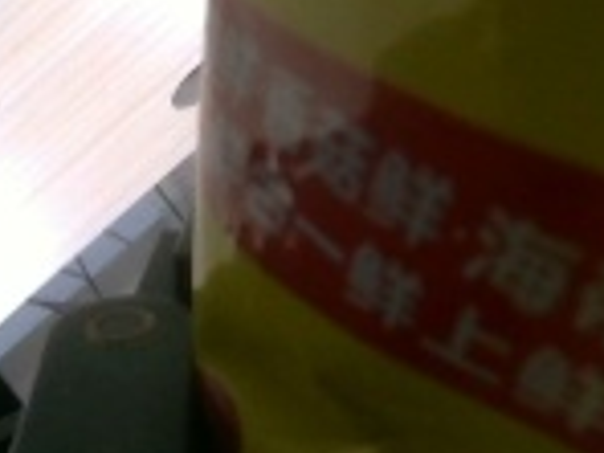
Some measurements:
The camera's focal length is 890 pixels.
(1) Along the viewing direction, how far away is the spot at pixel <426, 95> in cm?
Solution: approx. 5.5 cm
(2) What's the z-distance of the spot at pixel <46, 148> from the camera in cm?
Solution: approx. 45.1 cm
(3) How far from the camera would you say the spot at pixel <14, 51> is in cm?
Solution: approx. 35.7 cm
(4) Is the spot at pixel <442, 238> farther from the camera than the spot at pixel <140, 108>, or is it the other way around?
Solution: the spot at pixel <140, 108>
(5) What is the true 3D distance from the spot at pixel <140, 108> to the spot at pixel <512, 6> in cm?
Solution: approx. 45.5 cm
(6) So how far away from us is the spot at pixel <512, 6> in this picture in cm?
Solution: approx. 5.1 cm
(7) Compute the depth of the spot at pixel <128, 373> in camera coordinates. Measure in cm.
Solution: approx. 7.9 cm
